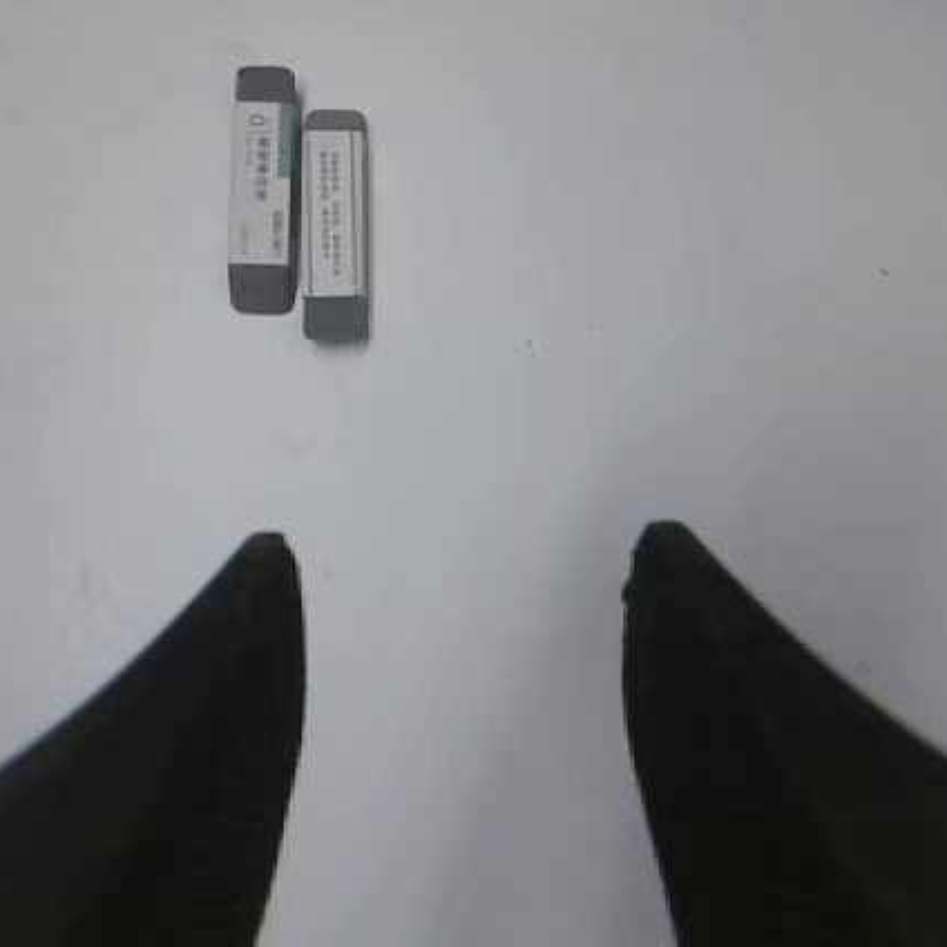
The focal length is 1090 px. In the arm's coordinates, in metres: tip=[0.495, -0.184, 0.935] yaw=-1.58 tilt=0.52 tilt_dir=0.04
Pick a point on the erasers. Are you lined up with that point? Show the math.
Erasers: pixel (336, 224)
Going straight down, the gripper lands at: (478, 544)
Error right in the picture ≈ -0.034 m
Error up in the picture ≈ 0.078 m
Picture right, in the arm's axes = (cos(yaw), sin(yaw)) = (cos(-1.58), sin(-1.58)) = (-0.009, -1.000)
Picture up, in the arm's axes = (-sin(yaw), cos(yaw)) = (1.000, -0.009)
Move = error right · picture right + error up · picture up = -0.034 · (-0.009, -1.000) + 0.078 · (1.000, -0.009) = (0.078, 0.033) m
Target = tip + move = (0.495, -0.184) + (0.078, 0.033) = (0.573, -0.151) m
Length of the move = √(0.078² + 0.033²) = 0.085 m
Lined up (within 0.02 m)? 0.085 ≥ 0.02, so no
